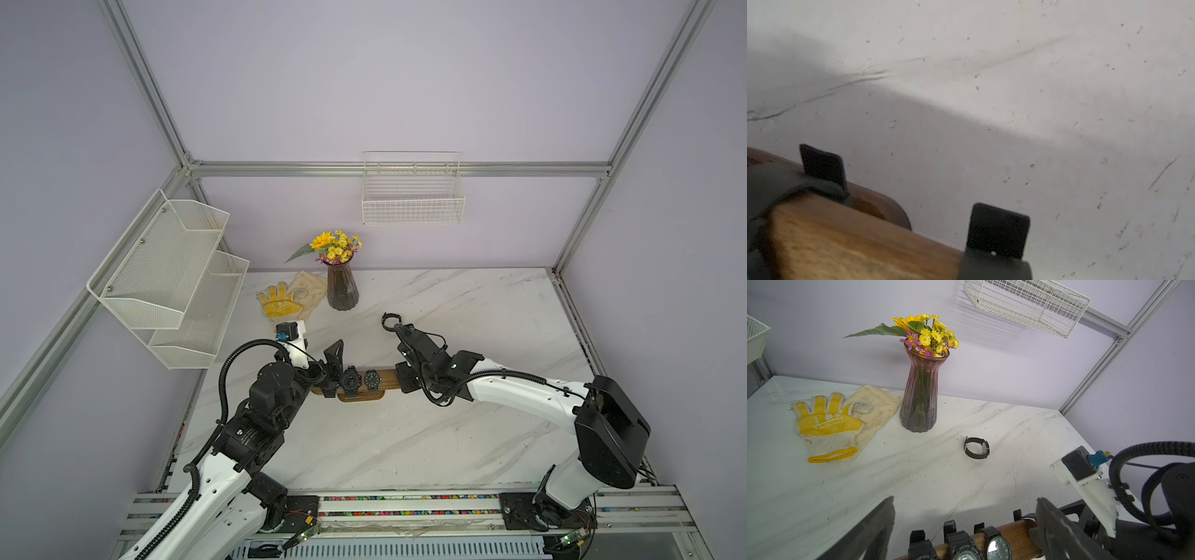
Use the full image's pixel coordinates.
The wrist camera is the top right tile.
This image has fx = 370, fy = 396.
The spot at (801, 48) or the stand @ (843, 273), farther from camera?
The spot at (801, 48)

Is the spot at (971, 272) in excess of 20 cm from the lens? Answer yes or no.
No

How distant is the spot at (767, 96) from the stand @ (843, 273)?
15.3 cm

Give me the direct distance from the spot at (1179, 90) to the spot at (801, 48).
21.3 cm

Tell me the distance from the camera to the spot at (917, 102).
20.8 cm

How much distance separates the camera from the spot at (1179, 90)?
18.9 cm

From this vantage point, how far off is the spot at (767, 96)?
22.3 cm

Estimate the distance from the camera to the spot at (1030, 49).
20.4 cm

